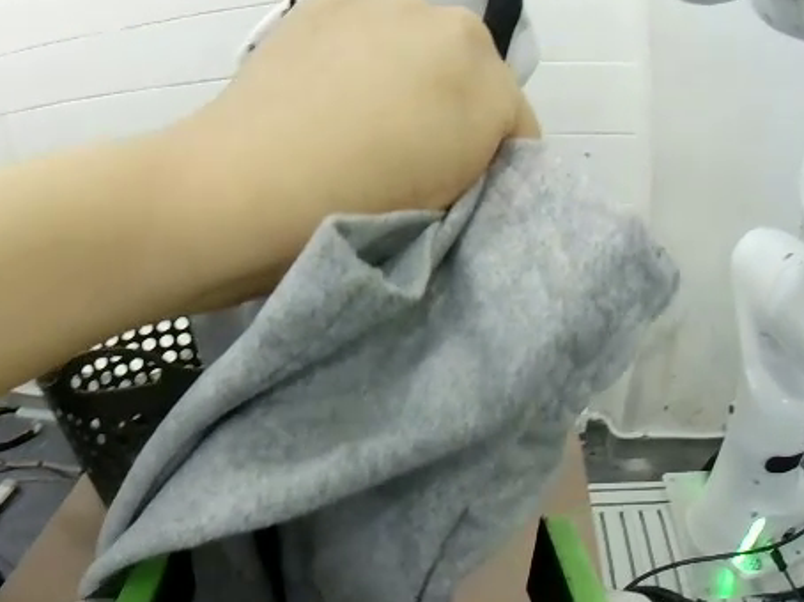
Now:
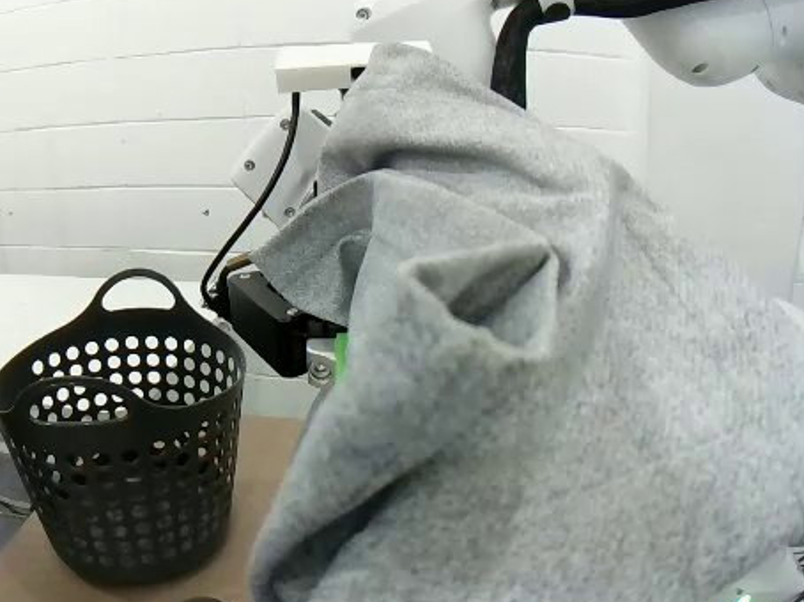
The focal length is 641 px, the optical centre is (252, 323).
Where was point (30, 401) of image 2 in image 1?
[72, 371]
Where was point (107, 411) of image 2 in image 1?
[143, 375]
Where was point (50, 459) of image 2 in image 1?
[95, 423]
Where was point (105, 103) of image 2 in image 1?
[115, 73]
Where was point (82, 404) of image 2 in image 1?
[119, 370]
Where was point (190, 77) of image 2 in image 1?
[196, 39]
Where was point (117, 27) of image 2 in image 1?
out of view
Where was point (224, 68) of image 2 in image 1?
[228, 28]
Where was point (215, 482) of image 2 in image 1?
hidden
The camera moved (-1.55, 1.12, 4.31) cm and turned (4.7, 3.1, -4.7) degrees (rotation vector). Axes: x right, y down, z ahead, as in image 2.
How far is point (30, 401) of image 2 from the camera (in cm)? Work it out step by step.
In image 1: (72, 371)
Lens distortion: too large to triangulate
Estimated depth ≈ 52.5 cm
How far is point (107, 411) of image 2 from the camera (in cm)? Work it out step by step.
In image 1: (143, 375)
Lens distortion: small
With the camera's turn undone = (143, 375) rotated by (-4.7, -3.1, 4.7) degrees = (100, 418)
Shift in x = 100 - 107 = -7 px, too small to triangulate
Estimated depth ≈ 69.7 cm
